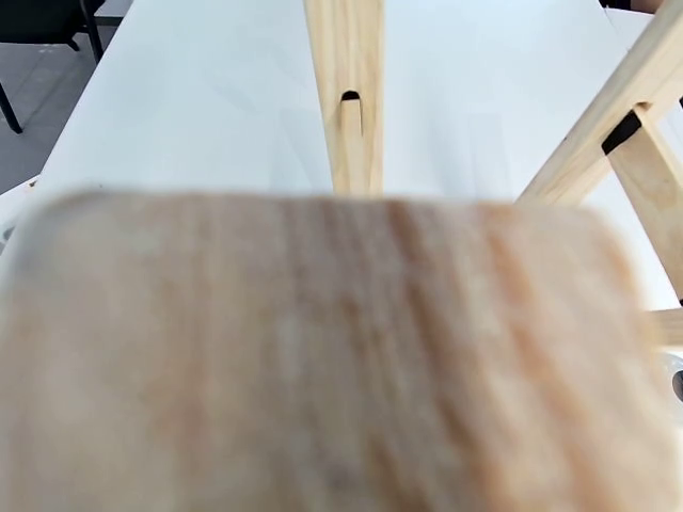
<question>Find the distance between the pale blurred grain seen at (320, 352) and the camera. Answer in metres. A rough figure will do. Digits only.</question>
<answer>0.07</answer>
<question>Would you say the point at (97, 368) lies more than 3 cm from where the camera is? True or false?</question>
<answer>true</answer>
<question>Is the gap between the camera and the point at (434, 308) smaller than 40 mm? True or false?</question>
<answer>false</answer>
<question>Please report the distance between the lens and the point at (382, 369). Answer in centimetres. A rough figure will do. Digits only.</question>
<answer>7</answer>
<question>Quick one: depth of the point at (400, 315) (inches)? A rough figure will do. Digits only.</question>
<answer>3</answer>
